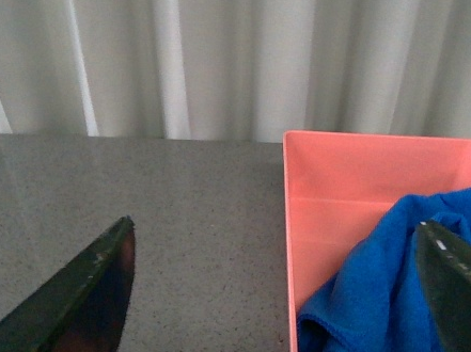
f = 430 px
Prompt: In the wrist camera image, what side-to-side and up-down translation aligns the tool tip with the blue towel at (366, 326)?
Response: 10.2 cm right / 24.3 cm down.

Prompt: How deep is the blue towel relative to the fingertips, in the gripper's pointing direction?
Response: 14.8 cm.

